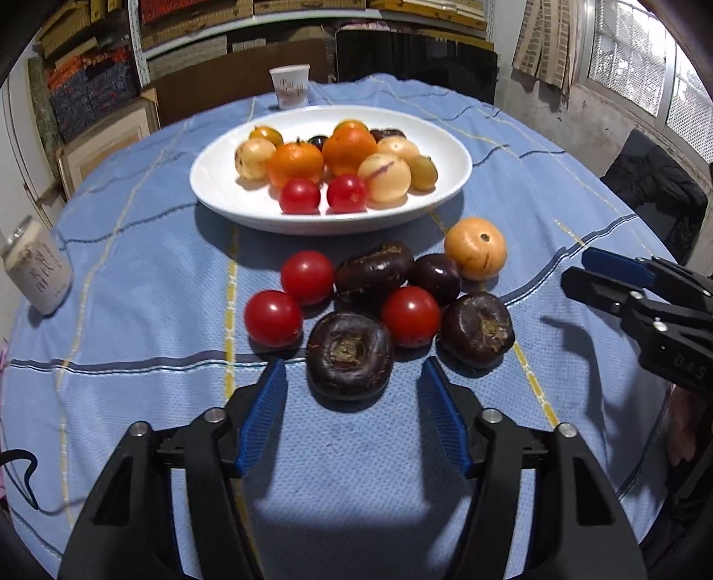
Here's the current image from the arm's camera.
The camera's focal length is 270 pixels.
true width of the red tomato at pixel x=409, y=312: 1 inch
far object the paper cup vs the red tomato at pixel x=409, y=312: the paper cup
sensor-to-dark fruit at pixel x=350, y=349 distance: 5 inches
